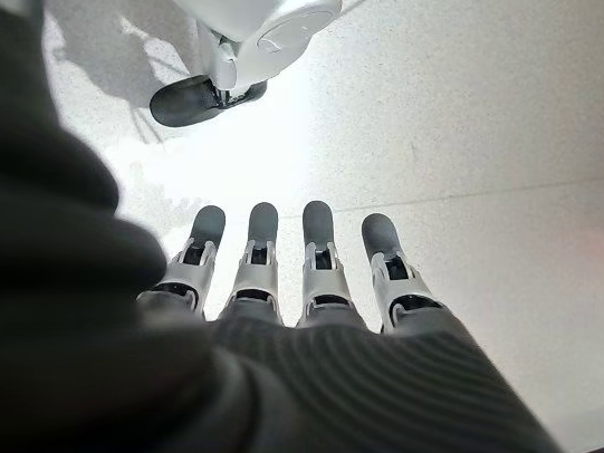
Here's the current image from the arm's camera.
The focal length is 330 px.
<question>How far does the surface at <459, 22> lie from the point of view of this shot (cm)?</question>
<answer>About 58.3 cm</answer>
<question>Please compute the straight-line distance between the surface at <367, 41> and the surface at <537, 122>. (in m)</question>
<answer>About 0.369 m</answer>
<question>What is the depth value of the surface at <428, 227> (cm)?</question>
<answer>About 68.1 cm</answer>
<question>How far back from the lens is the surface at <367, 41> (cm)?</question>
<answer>About 55.2 cm</answer>
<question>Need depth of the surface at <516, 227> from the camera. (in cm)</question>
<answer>About 72.9 cm</answer>
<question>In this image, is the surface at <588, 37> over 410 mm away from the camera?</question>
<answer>Yep</answer>
